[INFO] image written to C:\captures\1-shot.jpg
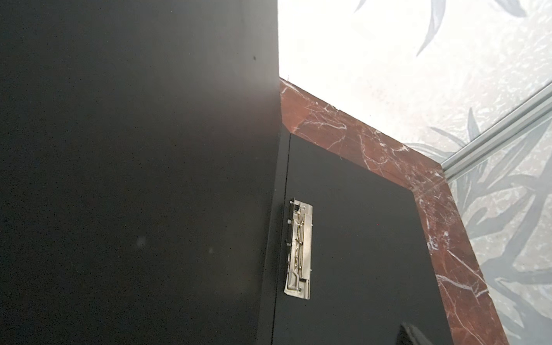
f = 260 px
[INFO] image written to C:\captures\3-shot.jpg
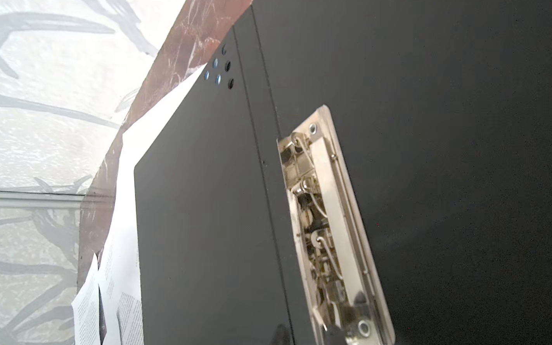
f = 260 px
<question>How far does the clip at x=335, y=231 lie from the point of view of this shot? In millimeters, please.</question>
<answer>about 110mm</answer>
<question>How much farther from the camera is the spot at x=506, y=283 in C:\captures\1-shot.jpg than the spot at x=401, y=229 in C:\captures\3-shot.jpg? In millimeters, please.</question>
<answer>304mm</answer>
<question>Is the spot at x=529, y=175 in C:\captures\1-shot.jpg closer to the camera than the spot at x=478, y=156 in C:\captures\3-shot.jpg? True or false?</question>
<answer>false</answer>
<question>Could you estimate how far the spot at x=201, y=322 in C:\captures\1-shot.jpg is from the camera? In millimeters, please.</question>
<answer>about 100mm</answer>
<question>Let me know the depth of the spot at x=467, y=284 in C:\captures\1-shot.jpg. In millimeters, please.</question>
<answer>about 358mm</answer>
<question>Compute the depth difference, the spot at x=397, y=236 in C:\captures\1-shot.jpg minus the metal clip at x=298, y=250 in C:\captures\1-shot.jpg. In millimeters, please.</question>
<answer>about 96mm</answer>
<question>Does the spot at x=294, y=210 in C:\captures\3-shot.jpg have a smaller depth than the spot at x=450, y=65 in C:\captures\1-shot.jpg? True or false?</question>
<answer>true</answer>
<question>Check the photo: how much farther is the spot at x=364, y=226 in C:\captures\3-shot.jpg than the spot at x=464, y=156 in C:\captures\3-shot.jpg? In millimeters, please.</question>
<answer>about 25mm</answer>
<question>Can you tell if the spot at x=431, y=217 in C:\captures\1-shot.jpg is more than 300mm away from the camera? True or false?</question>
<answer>true</answer>
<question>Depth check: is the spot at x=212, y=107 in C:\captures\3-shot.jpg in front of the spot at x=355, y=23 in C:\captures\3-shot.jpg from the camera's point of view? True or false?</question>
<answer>false</answer>
